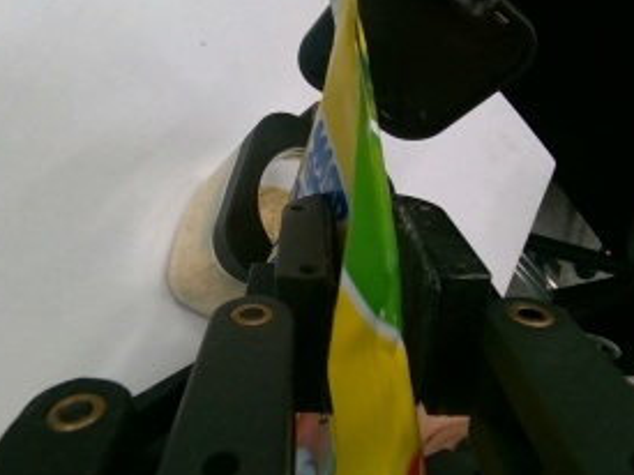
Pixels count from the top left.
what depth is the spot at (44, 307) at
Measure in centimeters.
21.4 centimeters
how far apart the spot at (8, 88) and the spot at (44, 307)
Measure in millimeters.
105 millimeters
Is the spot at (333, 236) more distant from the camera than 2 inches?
Yes
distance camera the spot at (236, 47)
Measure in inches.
12.1 inches
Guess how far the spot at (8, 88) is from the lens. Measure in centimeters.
23.0 centimeters
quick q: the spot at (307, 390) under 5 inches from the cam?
Yes
